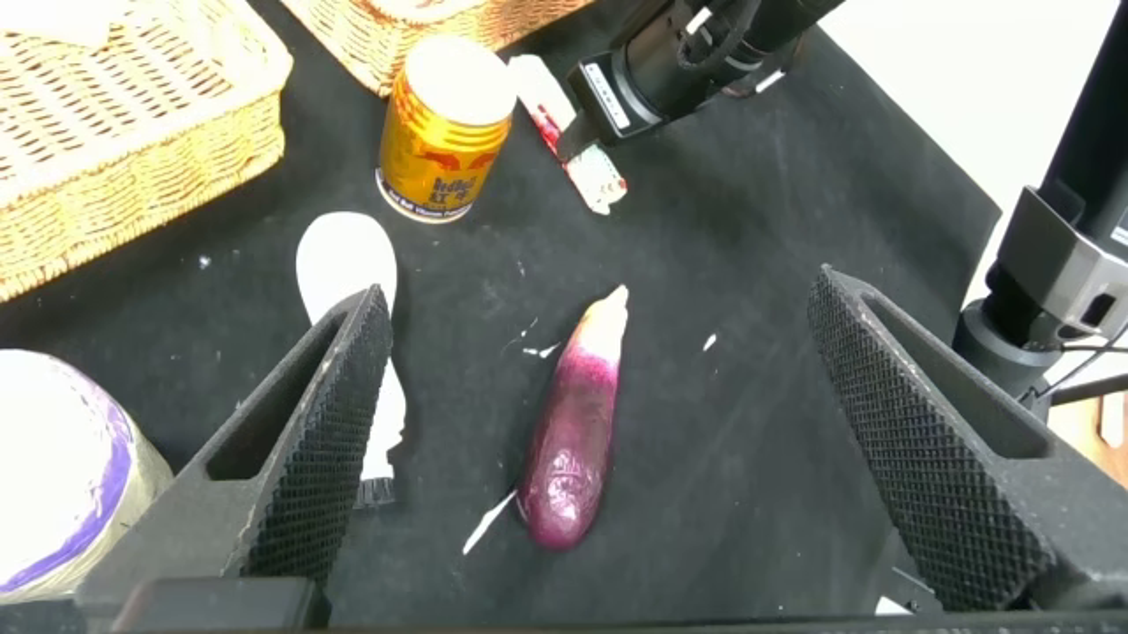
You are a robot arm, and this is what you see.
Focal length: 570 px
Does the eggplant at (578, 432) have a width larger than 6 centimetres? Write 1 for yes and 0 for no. 0
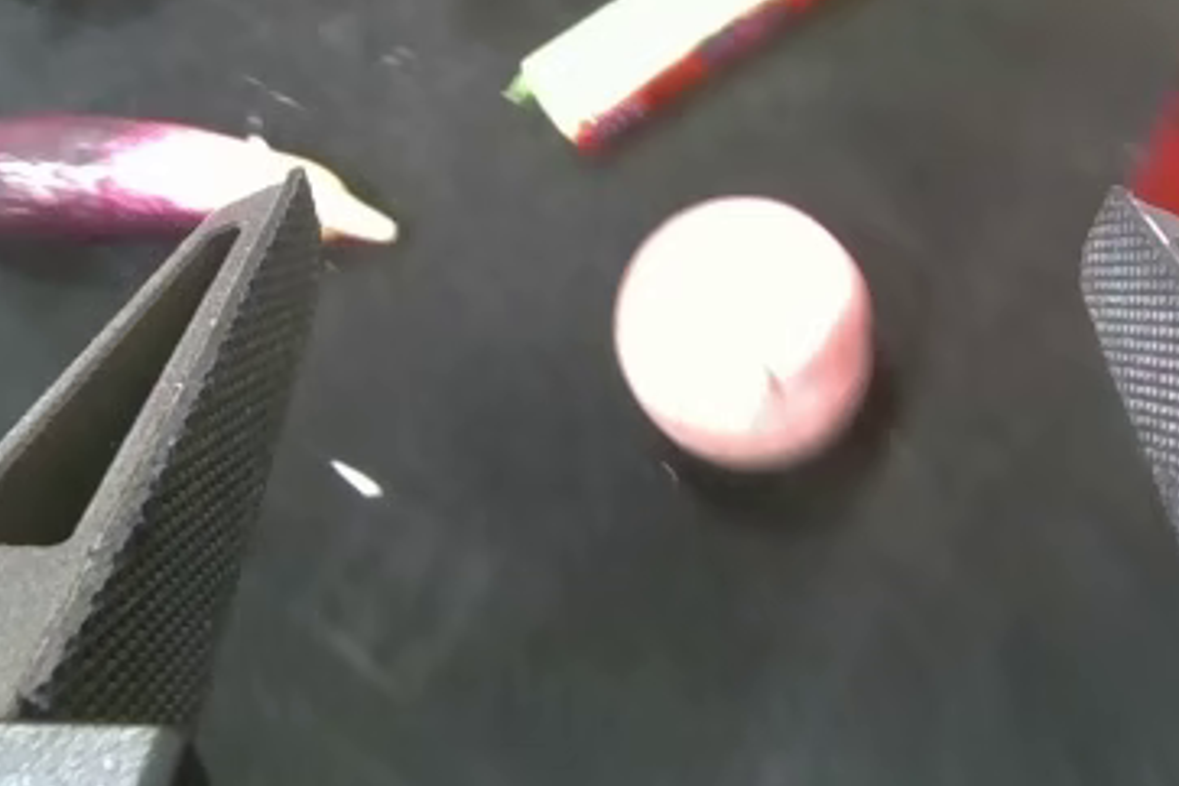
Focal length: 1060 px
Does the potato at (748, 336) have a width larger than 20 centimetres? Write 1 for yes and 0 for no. 0
